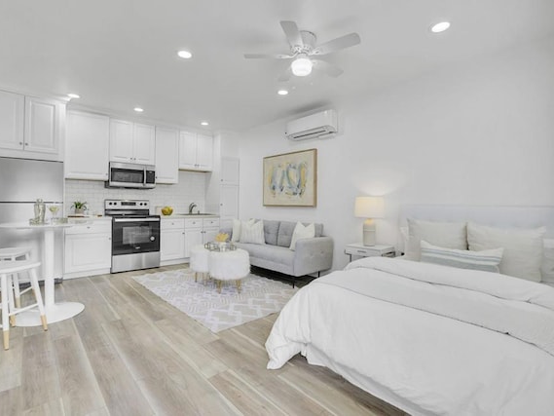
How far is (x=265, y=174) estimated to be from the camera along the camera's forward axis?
538cm

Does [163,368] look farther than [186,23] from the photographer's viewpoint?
No

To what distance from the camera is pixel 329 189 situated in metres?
4.39

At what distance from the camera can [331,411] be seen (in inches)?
65.4

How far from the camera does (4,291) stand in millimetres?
2265

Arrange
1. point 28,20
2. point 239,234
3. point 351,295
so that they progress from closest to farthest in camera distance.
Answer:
point 351,295
point 28,20
point 239,234

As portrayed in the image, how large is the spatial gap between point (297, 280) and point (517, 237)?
107 inches

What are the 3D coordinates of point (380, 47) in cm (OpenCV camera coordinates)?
(95, -148, 275)

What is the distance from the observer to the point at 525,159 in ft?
9.07

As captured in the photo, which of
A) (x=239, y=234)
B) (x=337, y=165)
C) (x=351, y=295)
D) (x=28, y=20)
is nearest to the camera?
(x=351, y=295)

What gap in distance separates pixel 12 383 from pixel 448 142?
165 inches

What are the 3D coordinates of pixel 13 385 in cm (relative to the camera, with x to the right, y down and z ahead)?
(-165, 110, 177)

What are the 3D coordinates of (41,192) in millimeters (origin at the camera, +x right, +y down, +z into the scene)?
(-3106, -206, 3752)

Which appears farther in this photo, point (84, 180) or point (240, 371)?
point (84, 180)

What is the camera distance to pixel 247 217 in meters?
5.86

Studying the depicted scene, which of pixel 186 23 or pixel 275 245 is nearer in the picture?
pixel 186 23

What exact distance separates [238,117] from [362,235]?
9.26 feet

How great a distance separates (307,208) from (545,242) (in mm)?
2814

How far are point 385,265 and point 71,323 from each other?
9.37 ft

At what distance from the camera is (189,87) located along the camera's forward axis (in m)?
3.67

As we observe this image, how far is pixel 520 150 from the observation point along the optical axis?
110 inches

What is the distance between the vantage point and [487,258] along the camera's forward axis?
2274mm

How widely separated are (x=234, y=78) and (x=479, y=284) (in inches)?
121
